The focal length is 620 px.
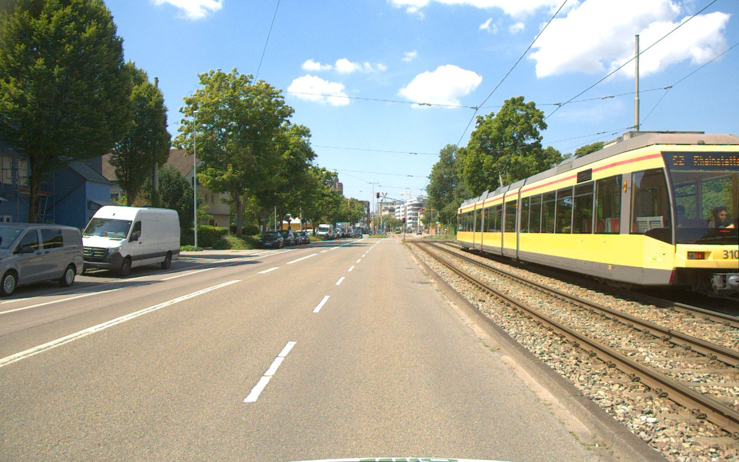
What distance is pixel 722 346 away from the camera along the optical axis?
857 cm

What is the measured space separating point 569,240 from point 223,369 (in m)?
12.9

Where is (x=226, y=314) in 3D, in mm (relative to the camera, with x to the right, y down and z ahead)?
(-2698, 1498, 11237)

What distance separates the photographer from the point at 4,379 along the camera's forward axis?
6.13 metres

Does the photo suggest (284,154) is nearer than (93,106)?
No

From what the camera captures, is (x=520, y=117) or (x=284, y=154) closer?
(x=284, y=154)

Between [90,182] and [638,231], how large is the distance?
28782 millimetres

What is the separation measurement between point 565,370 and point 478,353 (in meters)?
1.44

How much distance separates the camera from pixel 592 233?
1561 cm

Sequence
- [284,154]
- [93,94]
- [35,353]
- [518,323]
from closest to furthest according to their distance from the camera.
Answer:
[35,353] → [518,323] → [93,94] → [284,154]

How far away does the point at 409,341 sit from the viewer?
345 inches

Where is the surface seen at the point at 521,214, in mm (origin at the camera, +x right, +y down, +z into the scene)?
(5672, -482, 24167)

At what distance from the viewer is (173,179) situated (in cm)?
4890

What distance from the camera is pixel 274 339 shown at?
344 inches

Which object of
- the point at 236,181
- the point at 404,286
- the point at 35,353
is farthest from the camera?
the point at 236,181

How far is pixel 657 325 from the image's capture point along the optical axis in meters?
9.59

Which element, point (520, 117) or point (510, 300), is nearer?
point (510, 300)

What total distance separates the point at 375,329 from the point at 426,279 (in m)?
10.8

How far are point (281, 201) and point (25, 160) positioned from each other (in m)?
35.4

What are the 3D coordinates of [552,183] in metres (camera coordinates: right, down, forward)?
(5.58, -1.30, 19.56)

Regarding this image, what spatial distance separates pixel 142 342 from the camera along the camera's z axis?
830 centimetres

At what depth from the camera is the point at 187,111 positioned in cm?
5517

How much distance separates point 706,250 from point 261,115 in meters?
48.1
